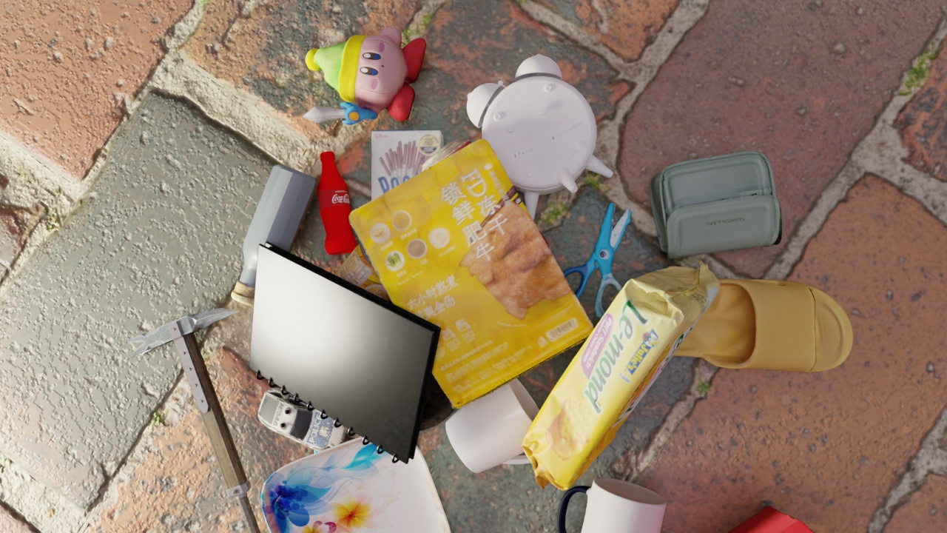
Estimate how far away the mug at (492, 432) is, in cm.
75.1
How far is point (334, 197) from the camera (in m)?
0.77
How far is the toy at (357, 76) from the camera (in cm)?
78.2
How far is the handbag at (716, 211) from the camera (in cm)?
73.8
